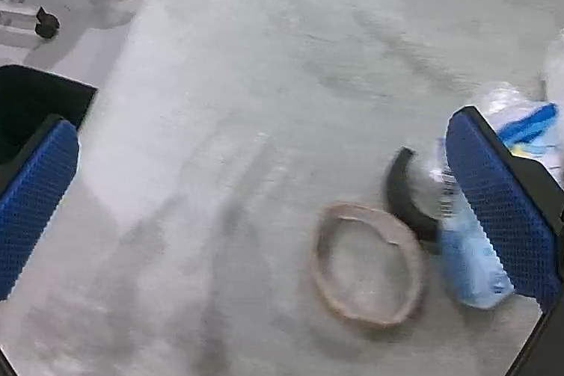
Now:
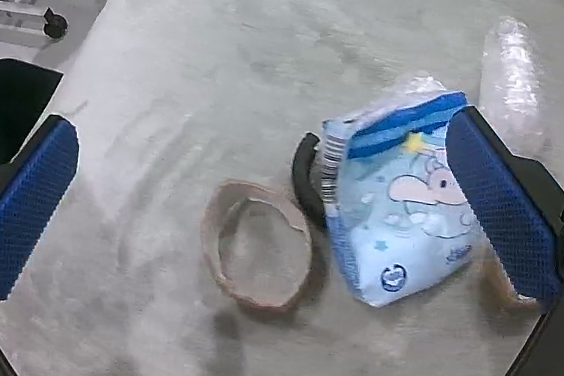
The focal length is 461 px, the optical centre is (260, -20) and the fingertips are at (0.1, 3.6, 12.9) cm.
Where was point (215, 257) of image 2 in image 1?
[320, 281]
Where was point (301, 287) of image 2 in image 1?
[412, 303]
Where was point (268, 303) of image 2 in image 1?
[377, 321]
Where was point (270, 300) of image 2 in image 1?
[378, 318]
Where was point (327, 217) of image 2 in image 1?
[442, 231]
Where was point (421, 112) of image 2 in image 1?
[523, 125]
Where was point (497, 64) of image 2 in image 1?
out of view
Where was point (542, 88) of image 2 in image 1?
out of view
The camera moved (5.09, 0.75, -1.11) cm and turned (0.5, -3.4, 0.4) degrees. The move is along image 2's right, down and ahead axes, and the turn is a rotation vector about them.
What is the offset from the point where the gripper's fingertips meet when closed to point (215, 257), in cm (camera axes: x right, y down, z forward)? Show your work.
Same point in image 1: (320, 281)
Lens distortion: too large to triangulate
Depth by eye ≈ 15.9 cm
Right of the camera ≈ -1.8 cm
Down from the camera ≈ 11.1 cm
Offset = (right, down, depth) - fingertips = (-1.8, 11.1, 15.9) - (0.1, 3.6, 12.9) = (-1.9, 7.5, 3.0) cm
Between the fingers? no
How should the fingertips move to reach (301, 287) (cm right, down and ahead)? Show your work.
Same point in image 1: (412, 303)
Lens distortion: too large to triangulate
Depth by eye ≈ 14.4 cm
Right of the camera ≈ 1.6 cm
Down from the camera ≈ 11.5 cm
Offset = (right, down, depth) - fingertips = (1.6, 11.5, 14.4) - (0.1, 3.6, 12.9) = (1.5, 7.9, 1.5) cm
Between the fingers? no
